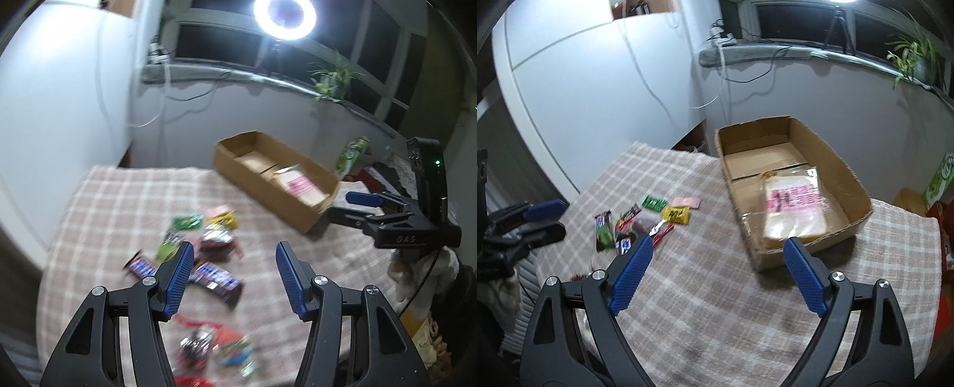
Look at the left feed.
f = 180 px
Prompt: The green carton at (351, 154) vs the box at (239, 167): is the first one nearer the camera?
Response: no

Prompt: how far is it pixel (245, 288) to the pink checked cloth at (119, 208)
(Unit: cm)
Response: 24.8

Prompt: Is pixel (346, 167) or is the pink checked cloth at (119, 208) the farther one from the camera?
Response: pixel (346, 167)

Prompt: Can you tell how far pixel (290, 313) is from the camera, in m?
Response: 0.208

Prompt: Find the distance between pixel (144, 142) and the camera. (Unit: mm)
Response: 712

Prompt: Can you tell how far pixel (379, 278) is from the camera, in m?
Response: 0.262

